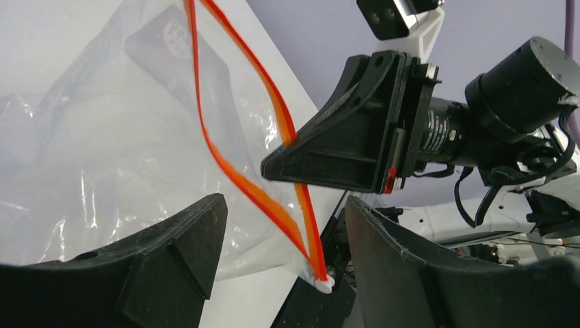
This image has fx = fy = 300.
The surface at column 472, row 234 farther than the surface at column 330, row 139 by?
Roughly 0.284 meters.
Determine whether the zip-top bag located at column 102, row 150 or the surface at column 120, row 257 is closer to the camera.
The surface at column 120, row 257 is nearer.
Which lies at the greater depth: the surface at column 311, row 173 or the surface at column 386, row 301?
I think the surface at column 311, row 173.
Which of the surface at column 293, row 167 and the surface at column 206, row 313 is the camera farther from?
It's the surface at column 206, row 313.
what is distance between the surface at column 311, row 173 and the zip-top bag located at column 102, row 150
Around 0.281 meters.
